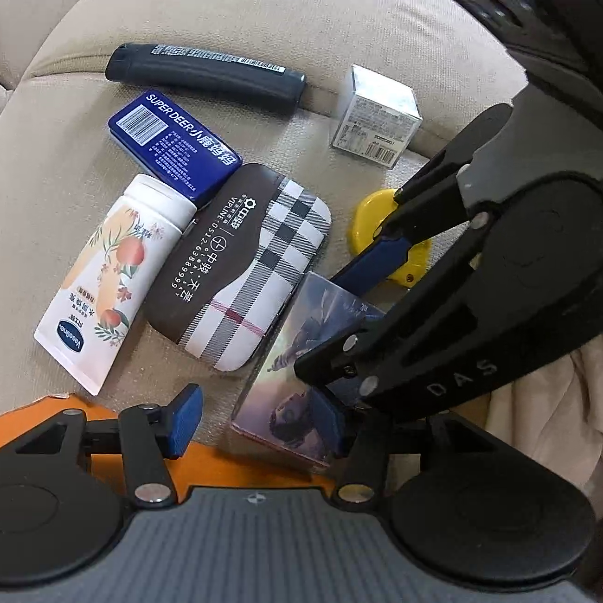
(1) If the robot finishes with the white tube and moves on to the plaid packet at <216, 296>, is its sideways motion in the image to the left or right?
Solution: Right.
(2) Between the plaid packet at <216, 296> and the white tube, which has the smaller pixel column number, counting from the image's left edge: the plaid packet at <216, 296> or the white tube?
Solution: The white tube.
